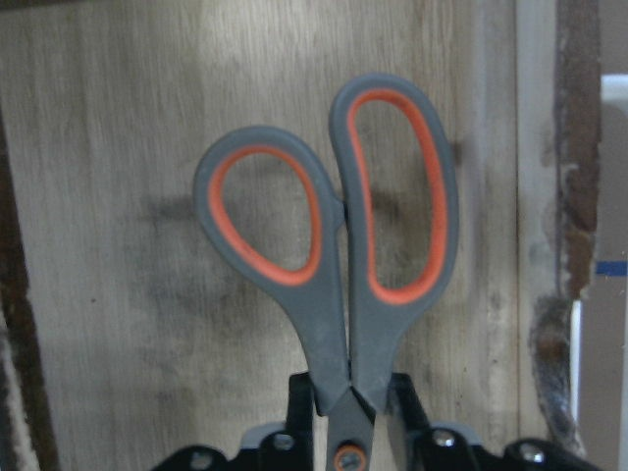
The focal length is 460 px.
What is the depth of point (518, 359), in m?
0.148
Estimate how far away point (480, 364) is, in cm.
16.0
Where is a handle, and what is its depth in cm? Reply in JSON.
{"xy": [383, 311], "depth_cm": 14.0}
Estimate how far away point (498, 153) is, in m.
0.144
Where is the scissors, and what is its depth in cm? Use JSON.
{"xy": [349, 380], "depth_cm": 14.5}
